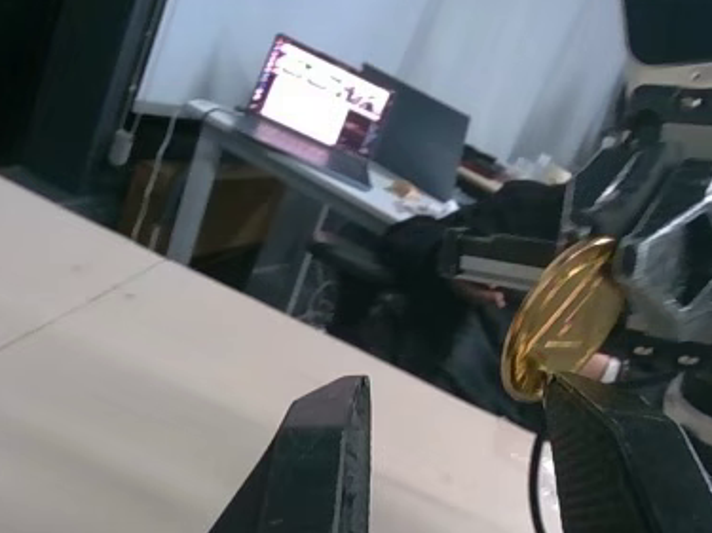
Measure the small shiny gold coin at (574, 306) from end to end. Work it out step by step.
True size ≈ 2.4 cm
Opposite edges: (513, 395), (615, 248)
Size in pixels = sqrt((615 - 513)^2 + (395 - 248)^2) = 179 px
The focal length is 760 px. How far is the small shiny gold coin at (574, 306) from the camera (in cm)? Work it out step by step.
Depth = focal length * true size / size in pixels = 760 * 2.4 / 179 = 10.2 cm
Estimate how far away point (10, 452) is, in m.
0.345
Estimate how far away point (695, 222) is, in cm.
11.1
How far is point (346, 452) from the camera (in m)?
0.075
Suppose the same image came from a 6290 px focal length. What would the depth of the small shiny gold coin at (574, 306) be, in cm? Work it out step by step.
Depth = focal length * true size / size in pixels = 6290 * 2.4 / 179 = 84.3 cm
